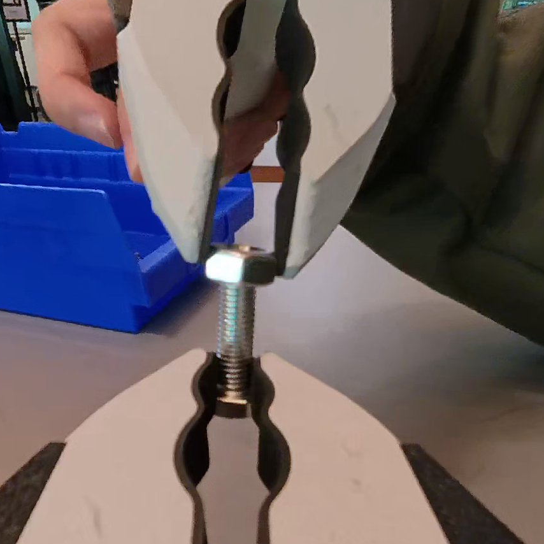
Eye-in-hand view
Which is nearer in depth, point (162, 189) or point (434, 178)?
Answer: Point (162, 189) sits closer.
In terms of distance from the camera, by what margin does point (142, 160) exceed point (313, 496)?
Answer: I'd say 5.5 cm.
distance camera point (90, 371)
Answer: Somewhere near 32.2 cm.
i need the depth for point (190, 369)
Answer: The camera is 11.3 cm from point (190, 369).
